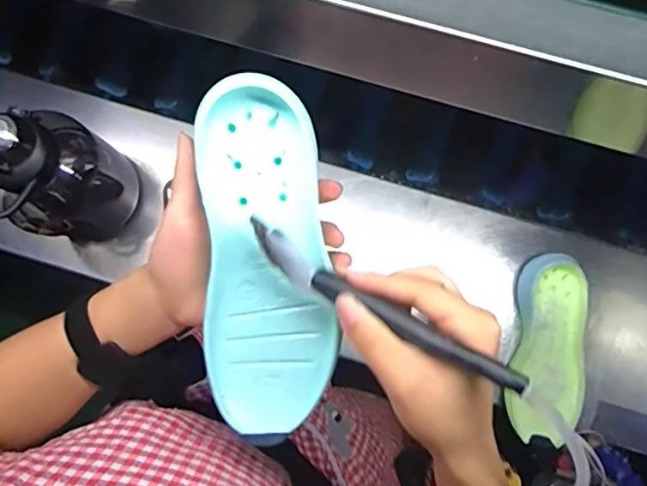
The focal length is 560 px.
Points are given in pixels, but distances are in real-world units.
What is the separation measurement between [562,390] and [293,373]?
18.72 inches

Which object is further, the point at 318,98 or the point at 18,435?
the point at 318,98

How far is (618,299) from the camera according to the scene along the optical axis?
0.74 meters

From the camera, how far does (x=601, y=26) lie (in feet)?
1.05

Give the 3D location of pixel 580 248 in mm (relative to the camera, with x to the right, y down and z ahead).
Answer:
(340, 7, 735)

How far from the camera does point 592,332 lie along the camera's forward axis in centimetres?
74.3

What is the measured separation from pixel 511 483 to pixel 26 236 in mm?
722

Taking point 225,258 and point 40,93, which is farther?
point 40,93

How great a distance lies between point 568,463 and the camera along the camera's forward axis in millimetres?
762

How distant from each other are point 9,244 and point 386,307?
2.280 ft

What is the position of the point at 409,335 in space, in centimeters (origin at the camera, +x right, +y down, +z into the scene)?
(4.3, 4.6, 27.9)

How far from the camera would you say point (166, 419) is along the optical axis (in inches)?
15.30

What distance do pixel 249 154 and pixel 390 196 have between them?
0.43m

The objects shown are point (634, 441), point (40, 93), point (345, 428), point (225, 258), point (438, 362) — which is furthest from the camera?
point (40, 93)

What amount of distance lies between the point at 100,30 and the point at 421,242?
56.4 cm

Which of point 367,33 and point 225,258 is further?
point 367,33

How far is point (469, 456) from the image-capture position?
293mm

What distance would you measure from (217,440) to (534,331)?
43.1cm

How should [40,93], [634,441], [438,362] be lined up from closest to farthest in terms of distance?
1. [438,362]
2. [634,441]
3. [40,93]

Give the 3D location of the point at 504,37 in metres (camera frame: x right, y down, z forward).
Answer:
(0.105, -0.119, 0.321)

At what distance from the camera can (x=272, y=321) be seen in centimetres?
36.6

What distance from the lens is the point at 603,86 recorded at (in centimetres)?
74.7

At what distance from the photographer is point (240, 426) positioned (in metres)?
0.36
